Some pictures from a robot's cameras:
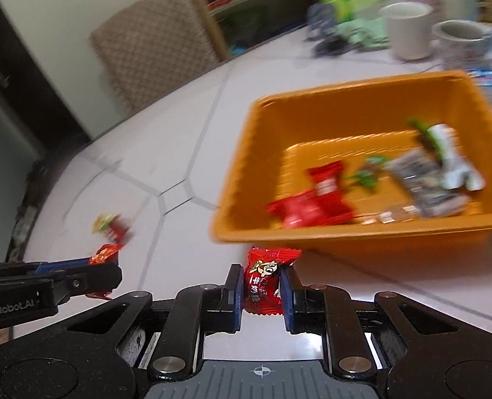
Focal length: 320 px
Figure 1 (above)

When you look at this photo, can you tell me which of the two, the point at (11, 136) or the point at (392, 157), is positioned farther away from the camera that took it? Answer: The point at (11, 136)
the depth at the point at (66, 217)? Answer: Around 53.5 cm
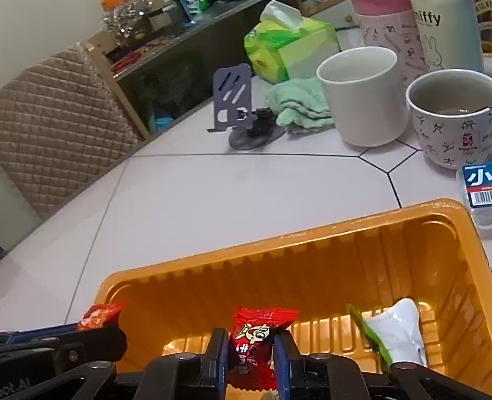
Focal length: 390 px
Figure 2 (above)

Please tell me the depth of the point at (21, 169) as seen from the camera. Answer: Around 108.4 cm
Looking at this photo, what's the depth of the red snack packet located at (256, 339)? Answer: Around 13.2 cm
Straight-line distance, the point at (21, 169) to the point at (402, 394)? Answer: Around 126.3 cm
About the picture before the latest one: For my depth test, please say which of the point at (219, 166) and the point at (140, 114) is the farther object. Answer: The point at (140, 114)
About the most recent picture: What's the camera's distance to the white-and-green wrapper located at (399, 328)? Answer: Around 22.1 cm
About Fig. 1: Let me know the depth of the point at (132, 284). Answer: Around 36.7 cm
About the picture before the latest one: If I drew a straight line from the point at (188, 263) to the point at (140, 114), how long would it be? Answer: Around 46.9 cm
